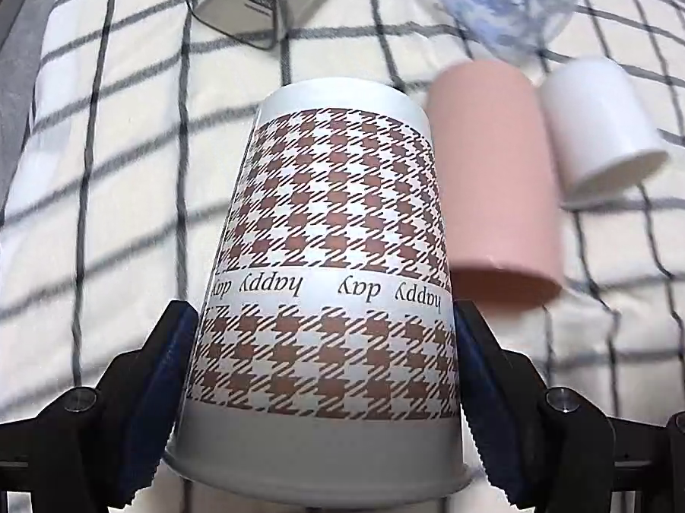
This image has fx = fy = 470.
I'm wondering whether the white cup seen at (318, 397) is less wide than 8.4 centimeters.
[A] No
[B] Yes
B
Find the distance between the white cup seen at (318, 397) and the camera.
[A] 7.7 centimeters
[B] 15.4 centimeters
A
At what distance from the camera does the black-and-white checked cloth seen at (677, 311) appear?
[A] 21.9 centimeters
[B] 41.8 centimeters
A
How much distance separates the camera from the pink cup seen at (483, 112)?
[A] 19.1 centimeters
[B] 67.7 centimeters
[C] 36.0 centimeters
A
